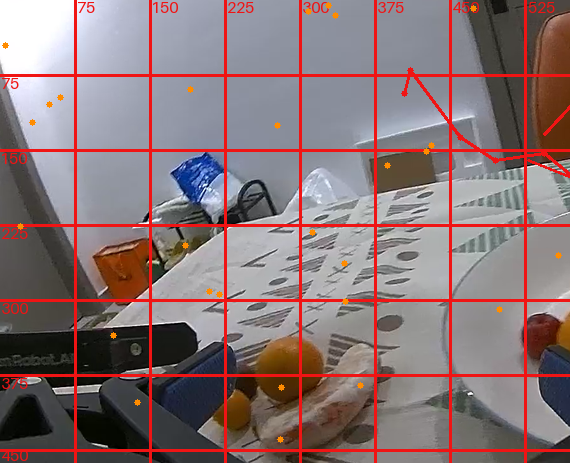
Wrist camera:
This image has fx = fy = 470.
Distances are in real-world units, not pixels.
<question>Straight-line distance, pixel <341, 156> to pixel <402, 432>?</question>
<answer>about 1.70 meters</answer>
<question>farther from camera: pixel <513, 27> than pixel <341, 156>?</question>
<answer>no</answer>
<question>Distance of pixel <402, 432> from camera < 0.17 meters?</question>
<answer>no</answer>
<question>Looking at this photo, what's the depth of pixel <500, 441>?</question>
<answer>about 0.18 meters</answer>
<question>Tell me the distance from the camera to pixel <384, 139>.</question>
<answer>about 1.72 meters</answer>
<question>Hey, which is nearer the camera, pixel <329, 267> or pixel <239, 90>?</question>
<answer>pixel <329, 267></answer>
